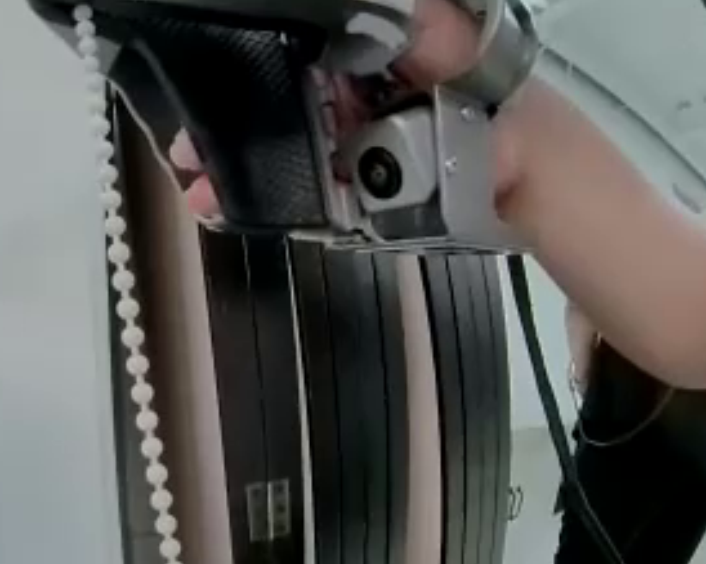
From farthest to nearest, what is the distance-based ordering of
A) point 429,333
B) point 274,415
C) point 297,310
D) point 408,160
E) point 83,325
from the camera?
1. point 429,333
2. point 297,310
3. point 274,415
4. point 83,325
5. point 408,160

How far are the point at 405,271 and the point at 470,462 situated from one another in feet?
0.854

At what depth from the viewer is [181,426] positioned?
0.820 feet

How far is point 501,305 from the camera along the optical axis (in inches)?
22.03

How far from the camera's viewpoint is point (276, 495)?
0.263 meters

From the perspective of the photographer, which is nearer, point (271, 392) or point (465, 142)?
point (465, 142)

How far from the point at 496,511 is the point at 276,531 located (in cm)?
41.0

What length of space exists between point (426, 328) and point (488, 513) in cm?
28.9

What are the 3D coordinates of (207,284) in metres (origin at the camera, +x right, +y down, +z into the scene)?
(-0.094, -0.001, 0.255)

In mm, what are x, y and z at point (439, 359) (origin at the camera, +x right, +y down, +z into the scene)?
(106, 88, 497)

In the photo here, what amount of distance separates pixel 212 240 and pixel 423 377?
0.317 m

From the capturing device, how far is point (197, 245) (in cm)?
25.8

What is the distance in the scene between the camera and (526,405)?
4.493 ft

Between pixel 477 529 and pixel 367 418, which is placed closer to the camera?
pixel 367 418

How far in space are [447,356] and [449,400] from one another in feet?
0.176

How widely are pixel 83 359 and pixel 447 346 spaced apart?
416 millimetres

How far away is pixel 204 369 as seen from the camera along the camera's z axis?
0.821 ft

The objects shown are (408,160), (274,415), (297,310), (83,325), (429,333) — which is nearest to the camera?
(408,160)

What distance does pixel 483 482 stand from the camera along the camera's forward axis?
52.4 centimetres

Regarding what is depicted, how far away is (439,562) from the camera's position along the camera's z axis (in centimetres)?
48.3

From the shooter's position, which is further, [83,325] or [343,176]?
[83,325]

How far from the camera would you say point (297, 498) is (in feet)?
0.897

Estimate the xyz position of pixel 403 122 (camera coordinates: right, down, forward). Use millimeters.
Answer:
(18, -52, 139)
